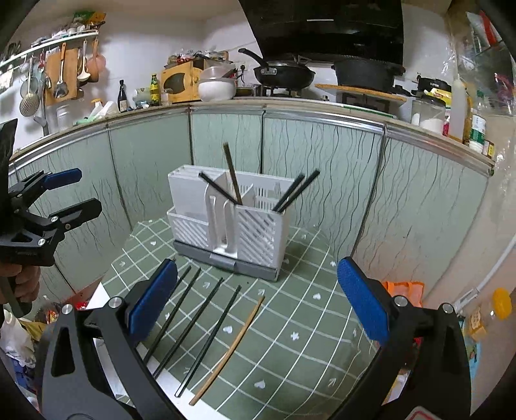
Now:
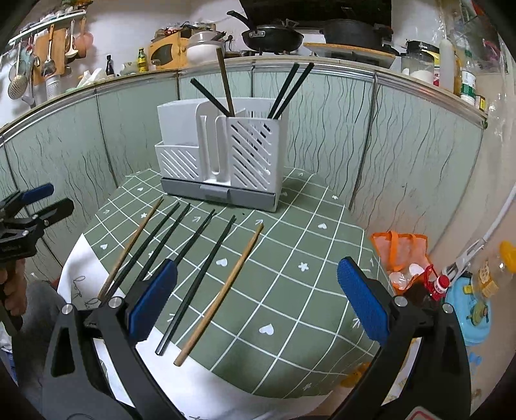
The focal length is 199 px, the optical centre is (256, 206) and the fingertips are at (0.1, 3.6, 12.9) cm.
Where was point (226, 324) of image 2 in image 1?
[229, 379]
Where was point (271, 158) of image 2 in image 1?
[274, 243]
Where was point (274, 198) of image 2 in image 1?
[276, 272]
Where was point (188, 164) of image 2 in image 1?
[199, 235]
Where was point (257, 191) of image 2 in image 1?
[260, 265]
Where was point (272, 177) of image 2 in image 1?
[274, 257]
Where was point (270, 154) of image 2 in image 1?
[273, 240]
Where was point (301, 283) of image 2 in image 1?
[291, 350]
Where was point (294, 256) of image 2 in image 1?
[288, 326]
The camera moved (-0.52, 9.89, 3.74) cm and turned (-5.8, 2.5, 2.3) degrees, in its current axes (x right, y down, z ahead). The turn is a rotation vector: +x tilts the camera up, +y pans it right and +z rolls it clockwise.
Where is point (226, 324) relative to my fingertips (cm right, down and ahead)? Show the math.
In image 1: (229, 379)
Lens distortion: too large to triangulate
Depth by eye ≈ 18.9 cm
Right of the camera ≈ -3.2 cm
Down from the camera ≈ 13.0 cm
Offset = (right, down, depth) - fingertips = (-3.2, 13.0, 18.9) - (0.1, 3.6, 12.9) = (-3.3, 9.4, 6.0) cm
Would closing now pinch that exact spot? no
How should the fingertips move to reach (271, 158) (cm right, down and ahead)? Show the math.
In image 1: (274, 243)
Lens distortion: small
With the camera's turn undone = (274, 243) rotated by (5.8, -2.5, -2.3) degrees = (266, 222)
Shift in y = 222 - 158 = 64 px
Pixels from centre = 222 - 206 = 16 px
Depth = (focal length · move down - pixels from centre · move ahead) / shift = (199 · 9.89 - 16 · 3.74) / 64 = (1968.11 - 59.84) / 64 = 1908.27 / 64 = 29.8 cm
Right of the camera ≈ 2.4 cm
Down from the camera ≈ -7.4 cm
Offset = (right, down, depth) - fingertips = (2.4, -7.4, 29.8) - (0.1, 3.6, 12.9) = (2.3, -11.0, 16.9) cm
Would closing now pinch that exact spot? no
